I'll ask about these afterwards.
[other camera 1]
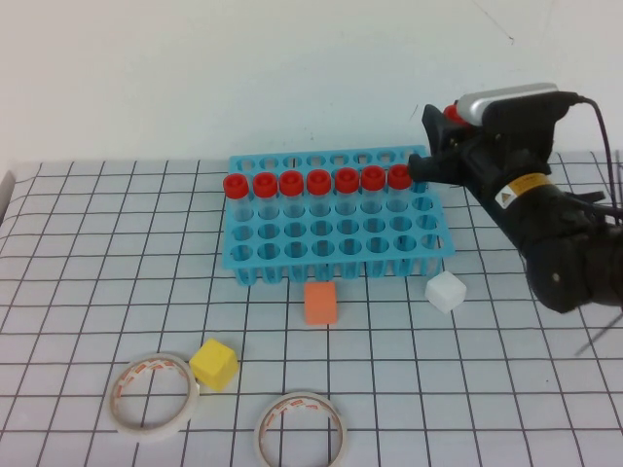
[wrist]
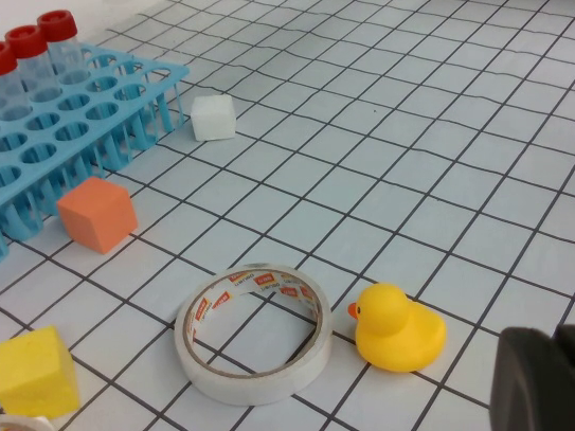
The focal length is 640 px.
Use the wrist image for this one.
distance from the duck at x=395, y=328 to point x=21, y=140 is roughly 33 cm
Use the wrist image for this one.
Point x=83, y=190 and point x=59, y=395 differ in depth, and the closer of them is point x=59, y=395.
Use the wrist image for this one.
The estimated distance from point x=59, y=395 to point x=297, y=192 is 23 cm.
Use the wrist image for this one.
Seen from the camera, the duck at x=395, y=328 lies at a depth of 36 cm.
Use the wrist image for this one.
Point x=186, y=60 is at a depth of 72 cm.
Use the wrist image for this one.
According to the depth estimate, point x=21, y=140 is 51 cm from the camera.
